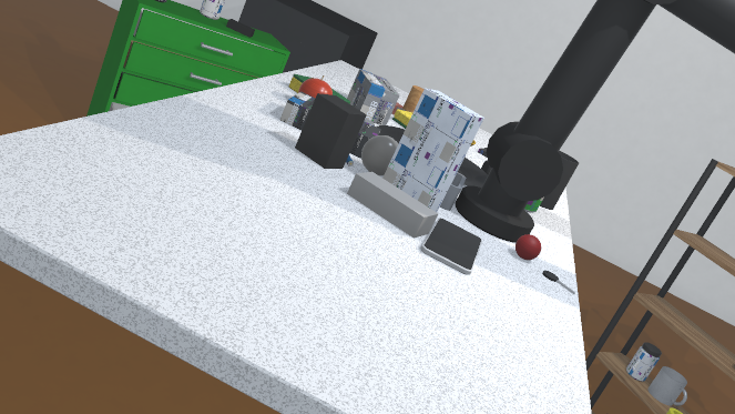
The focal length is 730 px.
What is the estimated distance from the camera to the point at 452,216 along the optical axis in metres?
1.17

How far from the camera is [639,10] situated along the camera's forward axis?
1.07 metres

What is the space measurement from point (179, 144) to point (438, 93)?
1.281ft

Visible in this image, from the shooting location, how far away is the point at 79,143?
0.83 m

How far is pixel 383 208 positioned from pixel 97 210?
0.43m

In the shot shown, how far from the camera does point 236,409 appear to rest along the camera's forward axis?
1.76 meters

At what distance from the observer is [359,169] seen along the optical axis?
119.0 cm

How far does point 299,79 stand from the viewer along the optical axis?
1465 millimetres

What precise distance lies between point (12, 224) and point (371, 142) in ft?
2.08

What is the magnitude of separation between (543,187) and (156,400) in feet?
3.42

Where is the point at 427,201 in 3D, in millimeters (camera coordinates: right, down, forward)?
(90, -8, 1092)

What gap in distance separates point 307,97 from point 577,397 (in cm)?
74.0

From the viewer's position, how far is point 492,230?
1.16 metres

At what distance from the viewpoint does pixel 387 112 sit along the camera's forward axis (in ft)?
4.97

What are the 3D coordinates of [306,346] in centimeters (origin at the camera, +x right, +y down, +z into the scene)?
(-5.4, 12.5, 65.0)

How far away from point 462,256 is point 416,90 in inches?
29.41

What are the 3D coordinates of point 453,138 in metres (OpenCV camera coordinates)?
(0.127, -0.101, 1.062)

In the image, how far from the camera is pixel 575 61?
3.622 feet
